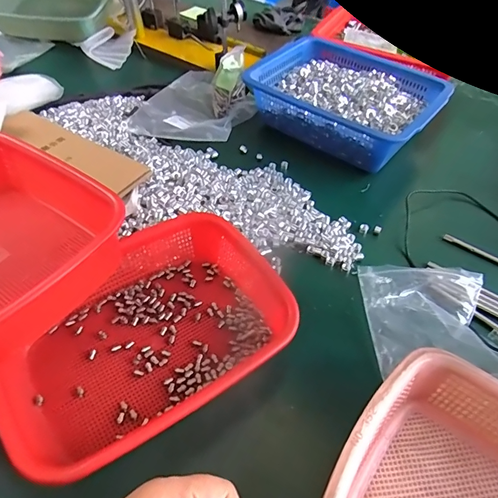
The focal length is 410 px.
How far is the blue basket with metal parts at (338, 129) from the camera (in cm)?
73.3
